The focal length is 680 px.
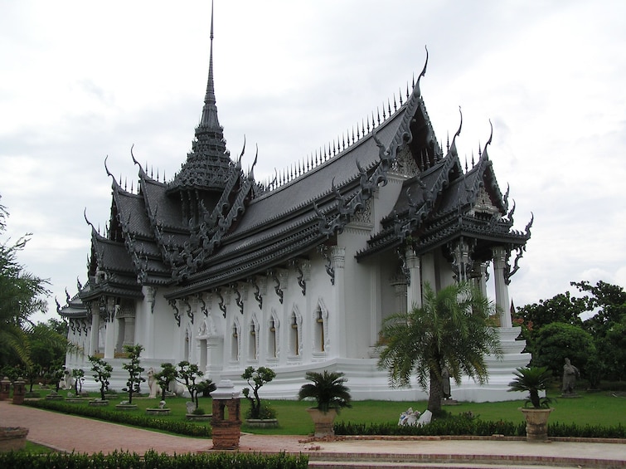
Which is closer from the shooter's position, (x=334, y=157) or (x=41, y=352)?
(x=334, y=157)

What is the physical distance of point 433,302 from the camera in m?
12.0

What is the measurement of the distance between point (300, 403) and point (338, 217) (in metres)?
5.20

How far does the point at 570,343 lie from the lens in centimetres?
2041

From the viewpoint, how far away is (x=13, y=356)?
11953 millimetres

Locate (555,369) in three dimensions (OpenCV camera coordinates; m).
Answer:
(7.22, 4.03, 20.33)

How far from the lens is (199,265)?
93.9ft

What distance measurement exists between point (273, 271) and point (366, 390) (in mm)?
5924

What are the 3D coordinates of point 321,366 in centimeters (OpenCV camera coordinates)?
(23, 367, 1900)

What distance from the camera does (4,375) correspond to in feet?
95.2

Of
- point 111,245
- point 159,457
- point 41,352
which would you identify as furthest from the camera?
point 41,352

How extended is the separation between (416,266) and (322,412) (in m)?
8.60

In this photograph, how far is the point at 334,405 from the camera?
425 inches

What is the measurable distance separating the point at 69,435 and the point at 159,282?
55.2 feet

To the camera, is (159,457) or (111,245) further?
(111,245)

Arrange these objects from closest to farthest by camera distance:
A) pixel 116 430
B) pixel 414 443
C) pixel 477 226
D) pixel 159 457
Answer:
pixel 159 457, pixel 414 443, pixel 116 430, pixel 477 226

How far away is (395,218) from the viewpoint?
19453mm

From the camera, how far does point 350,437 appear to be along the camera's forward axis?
34.9 ft

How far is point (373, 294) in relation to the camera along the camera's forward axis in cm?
2020

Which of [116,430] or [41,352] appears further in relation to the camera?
[41,352]

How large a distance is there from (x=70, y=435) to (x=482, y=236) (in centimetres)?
1089

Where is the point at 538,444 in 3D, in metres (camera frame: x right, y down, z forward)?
(3.10, 2.89, 9.38)

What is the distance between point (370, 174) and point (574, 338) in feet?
25.8
